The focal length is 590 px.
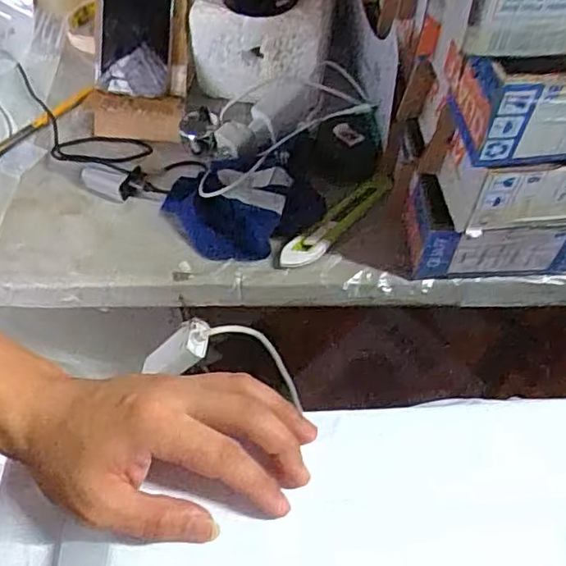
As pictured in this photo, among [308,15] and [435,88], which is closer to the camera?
[435,88]

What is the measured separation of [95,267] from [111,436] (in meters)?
0.311

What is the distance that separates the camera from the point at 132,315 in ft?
1.985

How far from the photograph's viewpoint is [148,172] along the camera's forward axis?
0.648 metres

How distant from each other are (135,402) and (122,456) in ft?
0.090

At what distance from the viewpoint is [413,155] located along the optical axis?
1.853 feet

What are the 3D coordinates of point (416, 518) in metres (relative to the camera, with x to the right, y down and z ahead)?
(0.070, 0.123, 0.312)

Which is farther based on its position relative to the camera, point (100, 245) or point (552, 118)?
point (100, 245)

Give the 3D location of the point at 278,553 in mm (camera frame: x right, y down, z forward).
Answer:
(-2, 140, 307)

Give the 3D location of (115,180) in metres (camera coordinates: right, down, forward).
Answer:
(-0.174, -0.106, 0.617)

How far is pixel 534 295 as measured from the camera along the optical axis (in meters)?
0.580

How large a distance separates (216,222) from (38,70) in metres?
0.370

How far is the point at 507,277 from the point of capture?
0.561 meters

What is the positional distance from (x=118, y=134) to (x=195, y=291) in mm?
227

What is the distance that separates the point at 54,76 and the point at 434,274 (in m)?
0.542

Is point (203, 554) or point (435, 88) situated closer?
point (203, 554)

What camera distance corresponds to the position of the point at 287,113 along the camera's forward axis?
0.634 metres

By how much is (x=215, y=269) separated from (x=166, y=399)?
0.269m

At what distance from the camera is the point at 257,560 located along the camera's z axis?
12.03 inches

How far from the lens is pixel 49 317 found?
0.596 m

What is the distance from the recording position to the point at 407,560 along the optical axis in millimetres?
301

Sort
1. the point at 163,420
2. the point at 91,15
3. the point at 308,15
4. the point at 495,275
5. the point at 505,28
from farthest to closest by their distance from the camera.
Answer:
the point at 91,15, the point at 308,15, the point at 495,275, the point at 505,28, the point at 163,420

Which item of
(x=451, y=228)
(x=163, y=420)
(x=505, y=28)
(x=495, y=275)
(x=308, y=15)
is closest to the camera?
(x=163, y=420)
